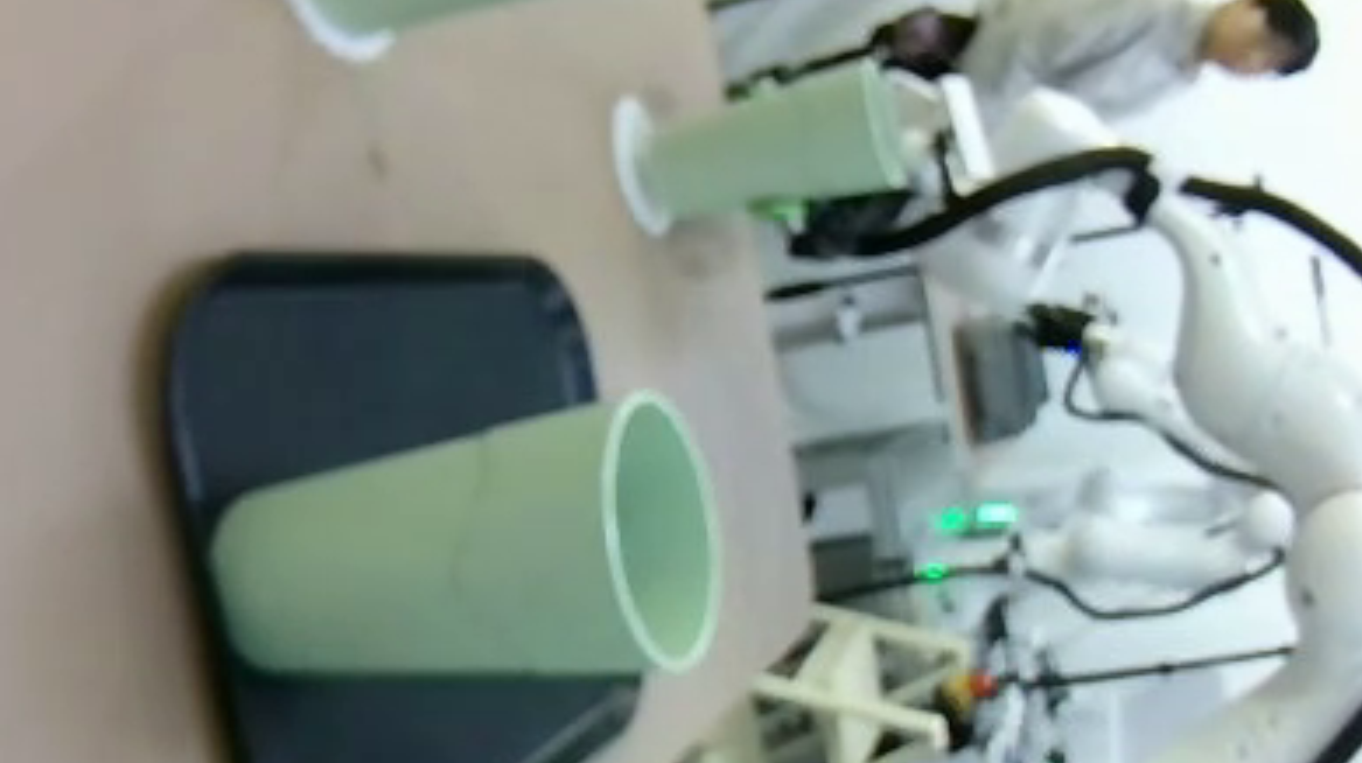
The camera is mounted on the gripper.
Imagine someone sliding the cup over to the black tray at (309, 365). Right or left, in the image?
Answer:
left
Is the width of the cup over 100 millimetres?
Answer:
nope
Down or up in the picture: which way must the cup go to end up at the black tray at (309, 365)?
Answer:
up
